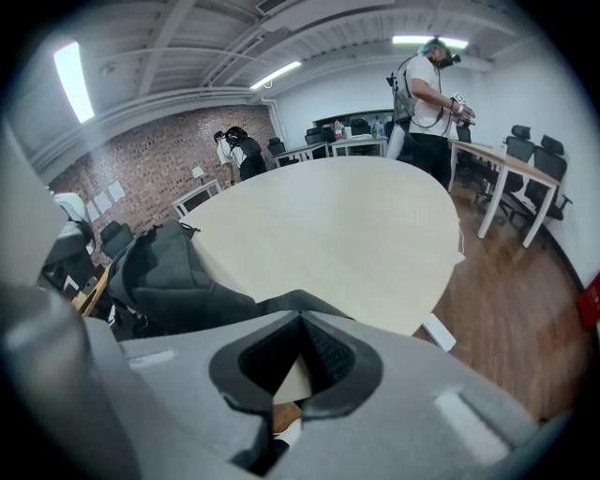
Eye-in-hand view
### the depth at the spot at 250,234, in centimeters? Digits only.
26.1

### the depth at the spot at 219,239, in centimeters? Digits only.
28.3

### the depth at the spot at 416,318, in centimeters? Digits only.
8.4

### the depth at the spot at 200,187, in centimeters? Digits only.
215.3

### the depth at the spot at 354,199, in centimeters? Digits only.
26.2

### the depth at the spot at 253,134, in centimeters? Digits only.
331.2

